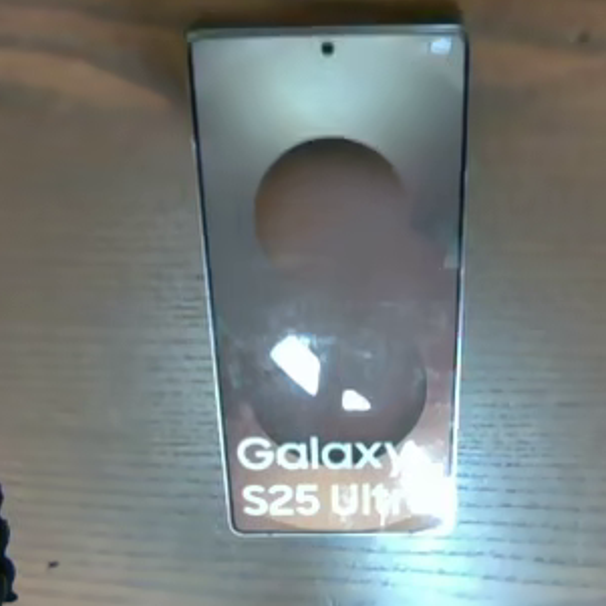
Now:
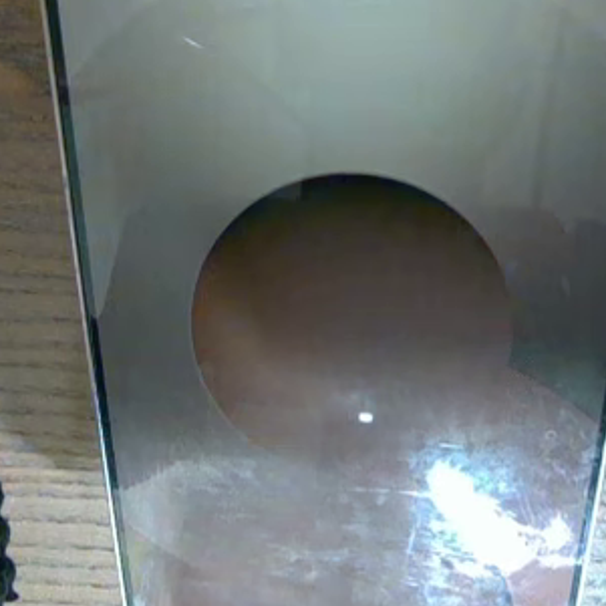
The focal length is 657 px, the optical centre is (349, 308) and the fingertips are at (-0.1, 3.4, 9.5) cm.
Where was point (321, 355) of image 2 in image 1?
[317, 232]
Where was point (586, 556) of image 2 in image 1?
[460, 337]
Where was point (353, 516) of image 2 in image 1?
[336, 316]
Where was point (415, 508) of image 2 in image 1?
[368, 310]
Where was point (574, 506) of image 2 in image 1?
[450, 307]
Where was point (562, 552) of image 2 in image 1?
[447, 334]
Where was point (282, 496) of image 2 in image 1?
[299, 306]
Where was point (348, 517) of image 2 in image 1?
[333, 317]
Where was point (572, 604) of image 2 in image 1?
[455, 365]
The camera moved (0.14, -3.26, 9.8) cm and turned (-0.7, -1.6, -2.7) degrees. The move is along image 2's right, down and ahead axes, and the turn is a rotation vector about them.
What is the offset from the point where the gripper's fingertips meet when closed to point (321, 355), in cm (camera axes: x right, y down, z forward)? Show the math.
Same point in image 1: (317, 232)
Lens distortion: small
With the camera's turn undone = (317, 232) rotated by (0.7, 1.6, 2.7) degrees = (339, 223)
Disparity in y = 223 - 355 = -132 px
Pixels from centre = 223 - 308 = -85 px
Depth = (focal length · move down - pixels from centre · move ahead) / disparity = (657 · (-3.26) - (-85) · 9.8) / (-132) = (-2141.82 - (-833)) / (-132) = -1308.82 / (-132) = 9.9 cm
Right of the camera = (x - centre x) · depth / focal length = (321 - 349) · 9.9 / 657 = -0.4 cm
Down from the camera = (y - centre y) · depth / focal length = (355 - 308) · 9.9 / 657 = 0.7 cm
Offset = (right, down, depth) - fingertips = (-0.4, 0.7, 9.9) - (-0.1, 3.4, 9.5) = (-0.3, -2.7, 0.4) cm
Between the fingers? no
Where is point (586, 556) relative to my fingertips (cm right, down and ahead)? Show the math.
Same point in image 1: (460, 337)
Lens distortion: small
With the camera's turn undone = (460, 337) rotated by (0.7, 1.6, 2.7) degrees = (478, 335)
Disparity in y = 335 - 556 = -221 px
Pixels from centre = 335 - 308 = 27 px
Depth = (focal length · move down - pixels from centre · move ahead) / disparity = (657 · (-3.26) - 27 · 9.8) / (-221) = (-2141.82 - 264.6) / (-221) = -2406.42 / (-221) = 10.9 cm
Right of the camera = (x - centre x) · depth / focal length = (586 - 349) · 10.9 / 657 = 3.9 cm
Down from the camera = (y - centre y) · depth / focal length = (556 - 308) · 10.9 / 657 = 4.1 cm
Offset = (right, down, depth) - fingertips = (3.9, 4.1, 10.9) - (-0.1, 3.4, 9.5) = (4.0, 0.7, 1.4) cm
Between the fingers? maybe
